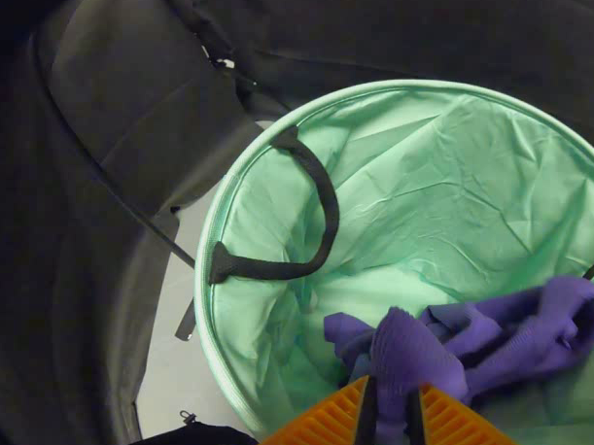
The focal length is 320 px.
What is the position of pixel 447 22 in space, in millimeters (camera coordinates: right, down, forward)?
(239, -461, 441)

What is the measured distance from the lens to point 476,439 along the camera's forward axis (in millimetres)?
68

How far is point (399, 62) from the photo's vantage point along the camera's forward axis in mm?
582

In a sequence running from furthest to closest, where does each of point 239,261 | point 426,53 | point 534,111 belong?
point 426,53 > point 534,111 > point 239,261

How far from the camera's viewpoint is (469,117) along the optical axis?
0.838 feet

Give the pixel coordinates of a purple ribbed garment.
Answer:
(500, 337)

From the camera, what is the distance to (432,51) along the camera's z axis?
1.715ft

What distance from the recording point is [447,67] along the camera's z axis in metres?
0.543

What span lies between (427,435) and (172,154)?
29.12 inches

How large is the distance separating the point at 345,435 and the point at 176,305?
555 millimetres

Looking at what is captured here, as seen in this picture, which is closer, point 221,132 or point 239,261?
point 239,261

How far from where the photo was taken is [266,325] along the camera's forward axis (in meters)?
0.189

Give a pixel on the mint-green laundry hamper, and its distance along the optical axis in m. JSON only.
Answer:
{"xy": [402, 89], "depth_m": 0.241}

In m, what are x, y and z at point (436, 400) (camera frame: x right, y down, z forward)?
(0.054, 0.087, 0.103)

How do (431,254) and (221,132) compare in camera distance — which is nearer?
(431,254)

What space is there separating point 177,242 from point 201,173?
196 mm

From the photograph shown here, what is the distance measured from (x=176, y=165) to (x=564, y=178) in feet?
2.421

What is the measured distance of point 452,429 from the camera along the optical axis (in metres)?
0.079

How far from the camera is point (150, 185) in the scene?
662mm
